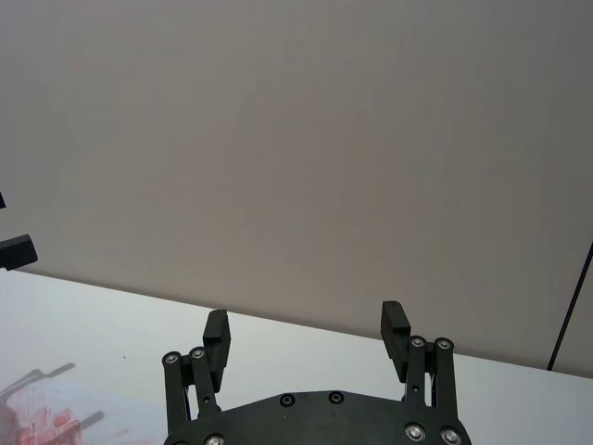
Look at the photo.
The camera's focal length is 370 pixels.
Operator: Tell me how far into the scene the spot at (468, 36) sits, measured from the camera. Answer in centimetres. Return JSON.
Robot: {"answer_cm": 28.3}
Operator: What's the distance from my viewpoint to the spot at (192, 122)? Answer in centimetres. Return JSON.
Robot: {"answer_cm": 39.0}
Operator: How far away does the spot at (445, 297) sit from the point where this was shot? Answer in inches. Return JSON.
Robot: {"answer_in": 15.1}
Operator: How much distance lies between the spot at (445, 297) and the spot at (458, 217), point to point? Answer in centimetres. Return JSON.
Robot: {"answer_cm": 9.2}
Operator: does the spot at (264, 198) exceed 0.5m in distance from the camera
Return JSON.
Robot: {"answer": false}
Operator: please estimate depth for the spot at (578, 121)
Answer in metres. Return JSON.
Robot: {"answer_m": 0.284}
